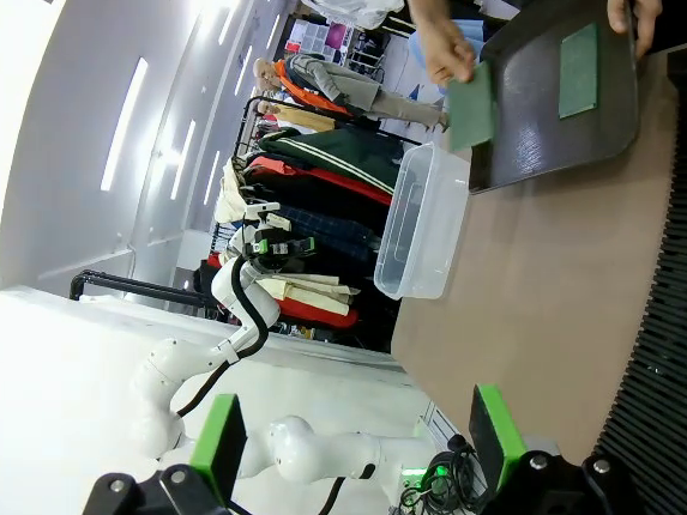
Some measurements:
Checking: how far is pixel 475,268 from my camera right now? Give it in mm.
726
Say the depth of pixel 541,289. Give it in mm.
532
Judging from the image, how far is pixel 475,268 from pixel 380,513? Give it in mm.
728
